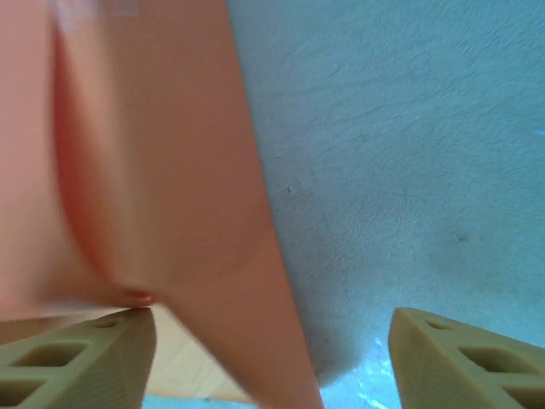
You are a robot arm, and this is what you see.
Checking the box near (192, 368) against the surface at (135, 48), the one with less depth is the surface at (135, 48).
The box near (192, 368) lies at a distance from the surface at (249, 193) of about 8.7 cm.
The real-world distance between the surface at (477, 112) and the surface at (136, 145) is approximately 10.3 cm.
Of the surface at (477, 112) and the surface at (249, 193), the one in front from the camera's view is the surface at (477, 112).
